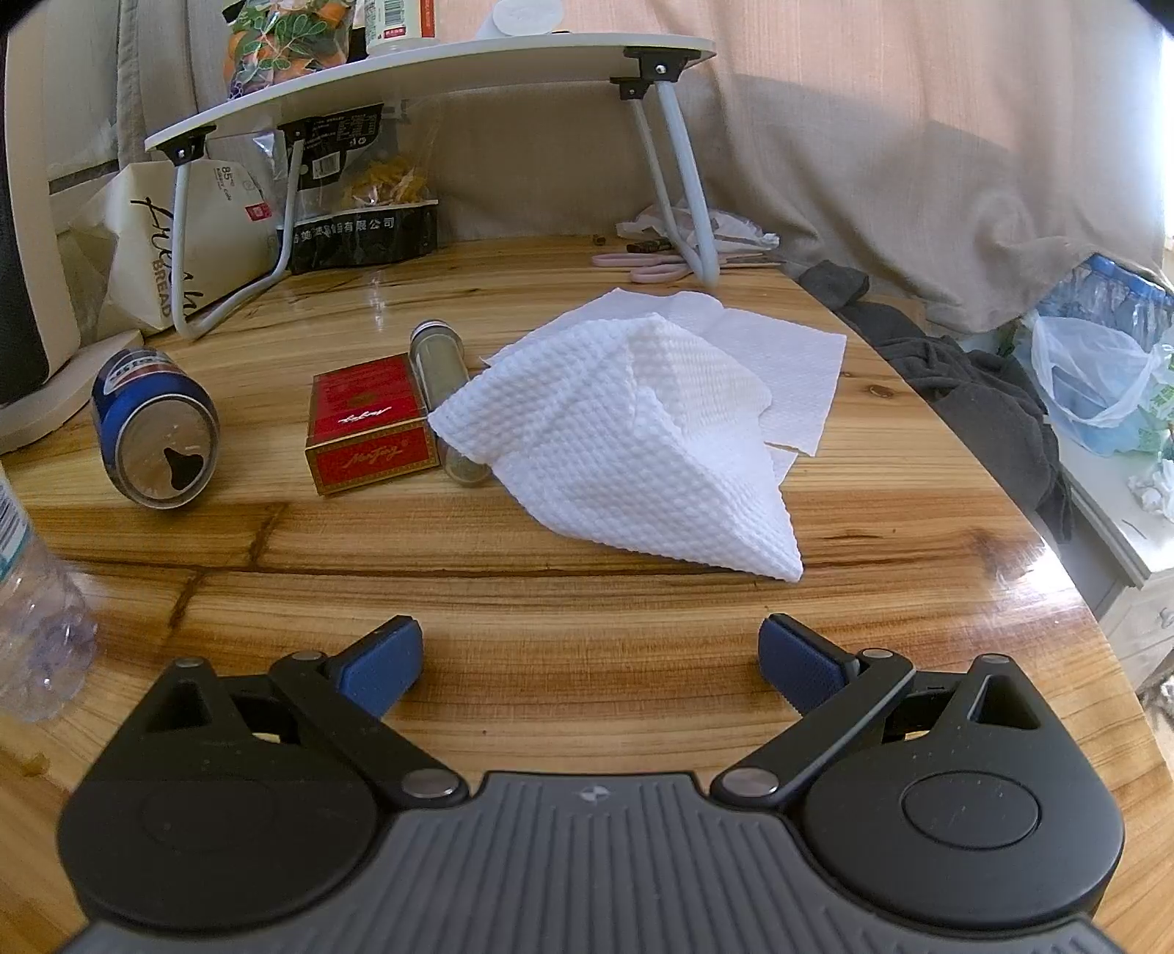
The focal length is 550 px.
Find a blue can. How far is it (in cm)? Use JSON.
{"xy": [156, 422], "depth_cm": 17.2}
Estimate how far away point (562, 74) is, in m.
0.40
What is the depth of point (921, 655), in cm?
14.2
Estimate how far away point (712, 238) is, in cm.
35.1
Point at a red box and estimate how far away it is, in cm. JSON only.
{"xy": [368, 415], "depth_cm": 21.0}
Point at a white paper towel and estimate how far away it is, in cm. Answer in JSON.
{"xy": [625, 432], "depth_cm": 15.0}
